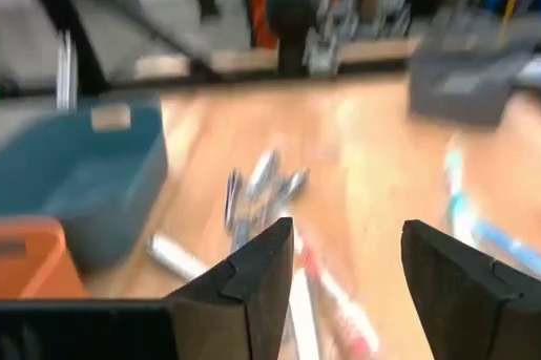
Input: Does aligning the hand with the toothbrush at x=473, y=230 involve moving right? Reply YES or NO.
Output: YES
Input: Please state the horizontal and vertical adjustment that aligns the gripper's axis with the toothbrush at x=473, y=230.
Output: right 5 inches, down 4 inches
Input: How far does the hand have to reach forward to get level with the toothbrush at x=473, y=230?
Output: 7 inches
